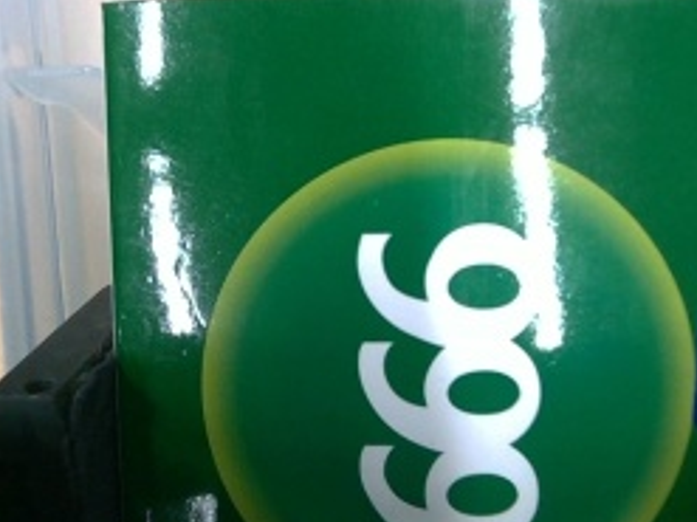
Depth of the glossy green box at (450, 348) from the viewer, in centimeters? 6.8 cm.
How far is pixel (32, 235) from where the picture was taken, in centimeters? 18.2 cm.
Estimate the distance from the camera to pixel (622, 170). (Unit: centimeters) 6.6 cm.
Find the distance between pixel (244, 241) and the camera. (Unit: centimeters) 6.9 cm.
what is distance of pixel (204, 88) to the camera
(Unit: centimeters) 6.7 cm.
